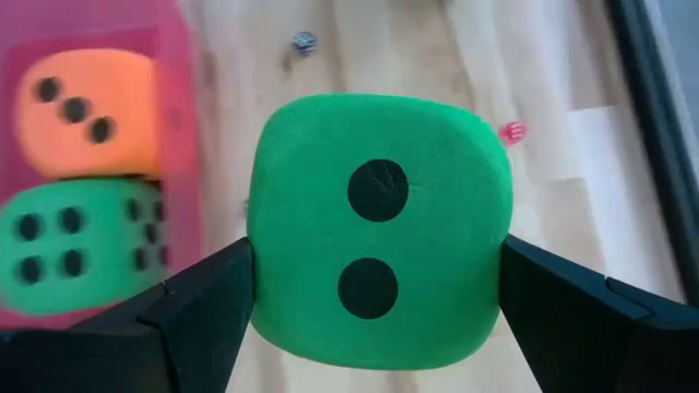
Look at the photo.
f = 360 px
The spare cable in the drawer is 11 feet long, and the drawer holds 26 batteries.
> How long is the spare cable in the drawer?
11 feet
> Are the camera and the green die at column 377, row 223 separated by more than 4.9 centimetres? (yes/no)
Yes.
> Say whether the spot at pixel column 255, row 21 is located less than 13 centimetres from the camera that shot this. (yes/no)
No.
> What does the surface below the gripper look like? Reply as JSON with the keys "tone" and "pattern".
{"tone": "light", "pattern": "wood grain"}
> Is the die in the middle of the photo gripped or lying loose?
Gripped between the jaws
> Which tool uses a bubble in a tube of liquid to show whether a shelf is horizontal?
A spirit level uses a bubble to show whether a shelf is horizontal.
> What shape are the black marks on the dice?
The black marks on the dice are round.
